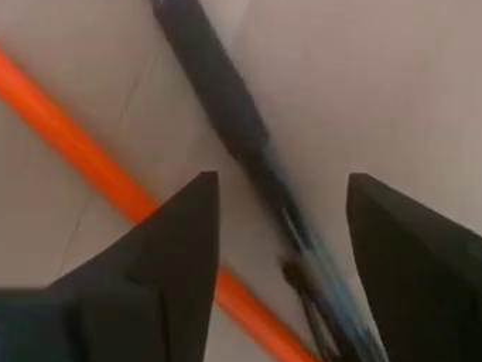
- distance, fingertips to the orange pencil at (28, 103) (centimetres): 6.1
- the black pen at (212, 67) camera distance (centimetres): 11.0
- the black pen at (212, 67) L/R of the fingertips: left
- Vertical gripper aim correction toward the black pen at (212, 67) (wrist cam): up
